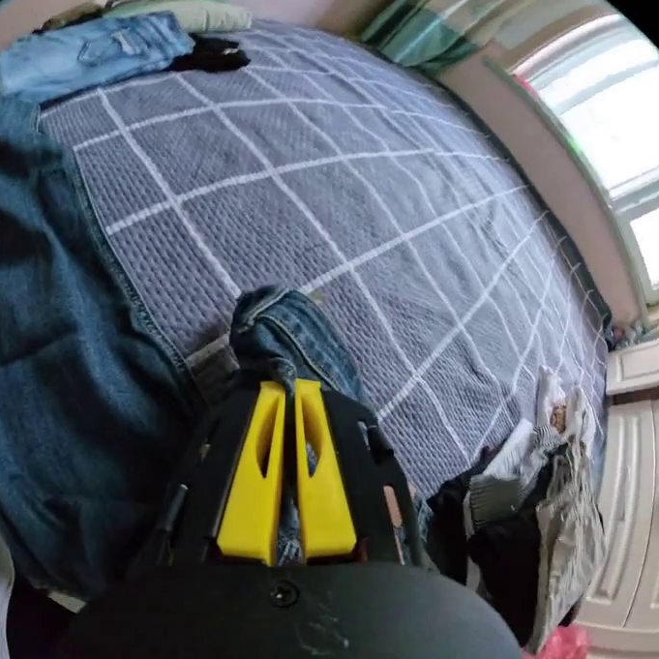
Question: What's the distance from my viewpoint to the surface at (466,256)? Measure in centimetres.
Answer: 55 cm

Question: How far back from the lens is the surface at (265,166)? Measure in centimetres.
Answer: 37 cm

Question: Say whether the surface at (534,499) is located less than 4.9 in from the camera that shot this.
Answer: no

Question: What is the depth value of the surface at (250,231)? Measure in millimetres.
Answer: 318 mm

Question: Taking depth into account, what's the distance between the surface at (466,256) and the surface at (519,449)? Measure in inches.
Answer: 16 in

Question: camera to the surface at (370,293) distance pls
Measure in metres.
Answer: 0.38 m

